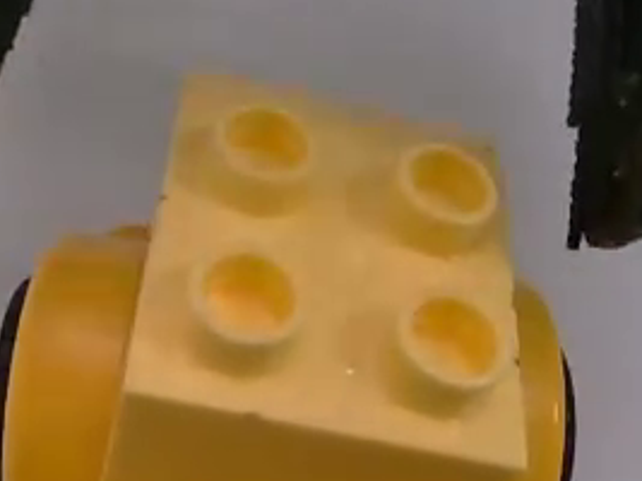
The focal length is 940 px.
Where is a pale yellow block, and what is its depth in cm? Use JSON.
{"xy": [313, 325], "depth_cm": 7.8}
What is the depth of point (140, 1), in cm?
18.7
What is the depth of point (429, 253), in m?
0.084
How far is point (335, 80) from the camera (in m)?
0.176
